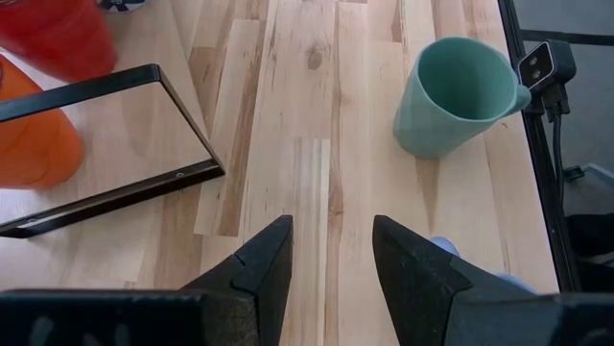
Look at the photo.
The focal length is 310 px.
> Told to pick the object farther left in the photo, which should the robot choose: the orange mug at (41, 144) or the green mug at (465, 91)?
the orange mug
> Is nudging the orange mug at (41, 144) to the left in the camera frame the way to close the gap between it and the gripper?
no
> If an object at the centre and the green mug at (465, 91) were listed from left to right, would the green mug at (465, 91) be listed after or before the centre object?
after
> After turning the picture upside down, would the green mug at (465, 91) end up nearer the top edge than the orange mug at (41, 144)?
no
